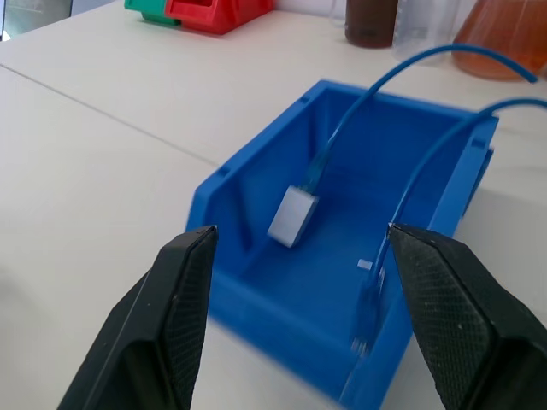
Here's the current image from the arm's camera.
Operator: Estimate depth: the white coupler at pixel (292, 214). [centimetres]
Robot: 22.7
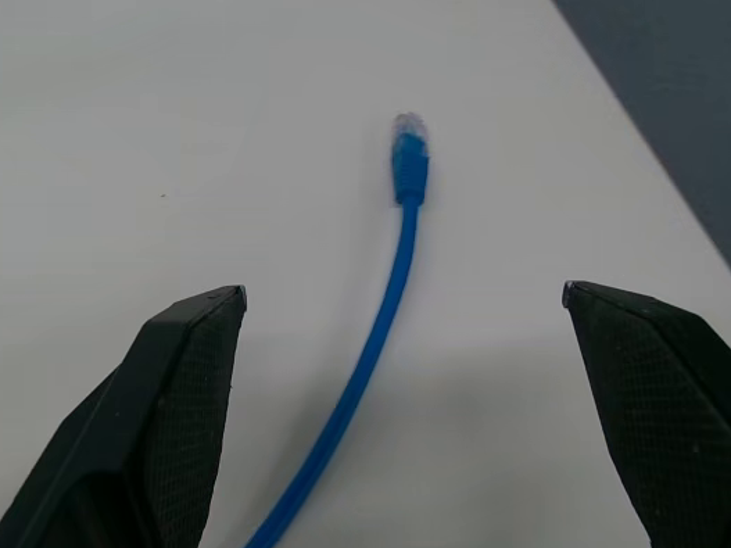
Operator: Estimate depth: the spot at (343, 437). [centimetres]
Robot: 14.5
